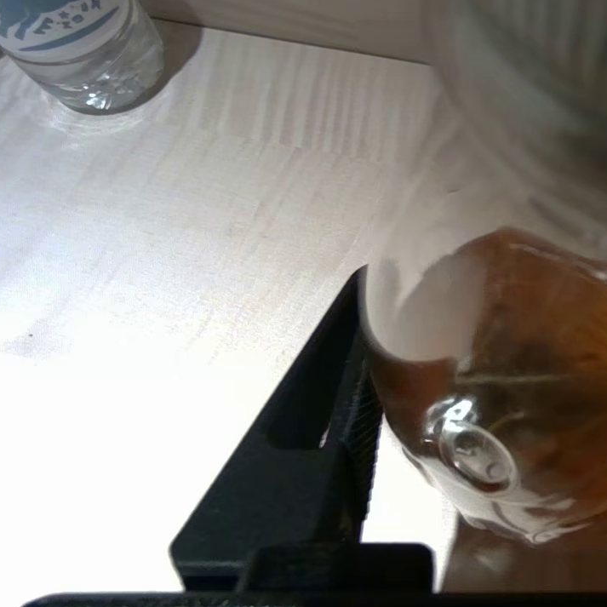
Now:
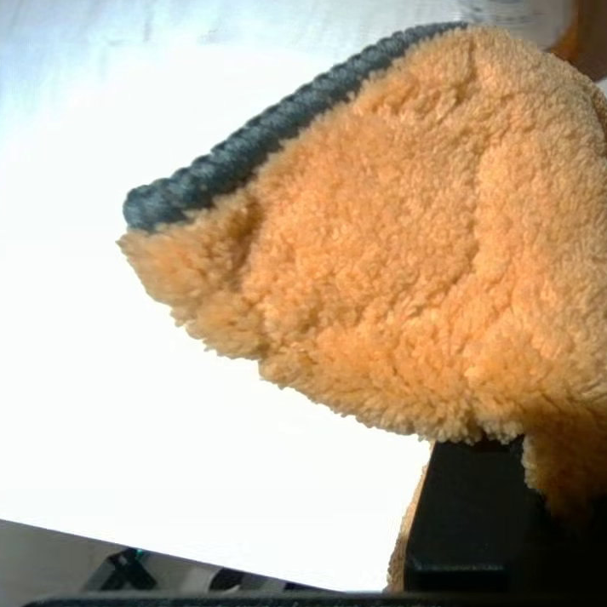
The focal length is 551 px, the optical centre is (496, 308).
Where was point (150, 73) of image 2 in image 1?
out of view
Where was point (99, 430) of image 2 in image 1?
out of view
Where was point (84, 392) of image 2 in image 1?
out of view
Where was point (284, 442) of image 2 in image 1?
out of view
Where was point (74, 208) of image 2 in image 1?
out of view
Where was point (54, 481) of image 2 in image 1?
out of view
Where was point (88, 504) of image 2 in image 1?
out of view
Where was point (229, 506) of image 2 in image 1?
out of view
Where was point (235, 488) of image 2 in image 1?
out of view
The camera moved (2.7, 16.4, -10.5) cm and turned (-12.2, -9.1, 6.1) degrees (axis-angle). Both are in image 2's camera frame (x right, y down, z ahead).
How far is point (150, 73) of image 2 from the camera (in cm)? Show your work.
Match in image 1: out of view, so can't triangulate
Depth ~ 38.7 cm
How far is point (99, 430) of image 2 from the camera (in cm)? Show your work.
Match in image 1: out of view, so can't triangulate
Depth ~ 34.9 cm
